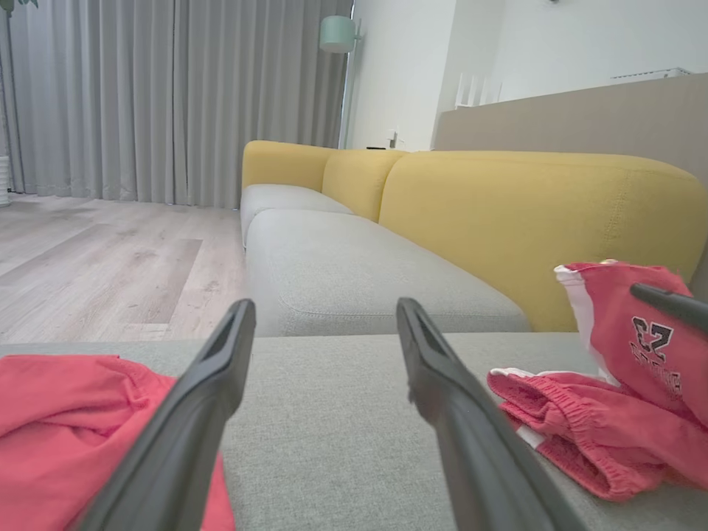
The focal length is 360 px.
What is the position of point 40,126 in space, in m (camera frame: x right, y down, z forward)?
(-2.663, -1.197, 2.826)

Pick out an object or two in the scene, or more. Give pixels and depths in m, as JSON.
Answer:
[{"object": "curtains", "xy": [175, 96], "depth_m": 3.102}]

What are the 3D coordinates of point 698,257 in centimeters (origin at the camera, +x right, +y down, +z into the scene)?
(72.7, -1.8, 79.1)

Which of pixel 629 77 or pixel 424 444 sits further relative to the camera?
pixel 629 77

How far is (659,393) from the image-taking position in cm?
27.6

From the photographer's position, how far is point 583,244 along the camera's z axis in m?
0.755

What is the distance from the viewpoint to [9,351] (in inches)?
13.37

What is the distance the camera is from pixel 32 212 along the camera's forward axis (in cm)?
231.6

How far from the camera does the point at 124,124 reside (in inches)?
118.65

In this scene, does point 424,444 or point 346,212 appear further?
point 346,212

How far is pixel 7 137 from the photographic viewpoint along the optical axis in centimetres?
275.8

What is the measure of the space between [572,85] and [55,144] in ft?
12.231

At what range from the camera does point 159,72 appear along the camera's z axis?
9.890ft

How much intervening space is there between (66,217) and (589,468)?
3000 millimetres

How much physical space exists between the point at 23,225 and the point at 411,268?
8.083 feet

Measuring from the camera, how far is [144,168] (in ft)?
10.406

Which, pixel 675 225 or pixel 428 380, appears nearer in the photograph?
pixel 428 380

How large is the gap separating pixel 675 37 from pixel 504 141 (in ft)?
1.811
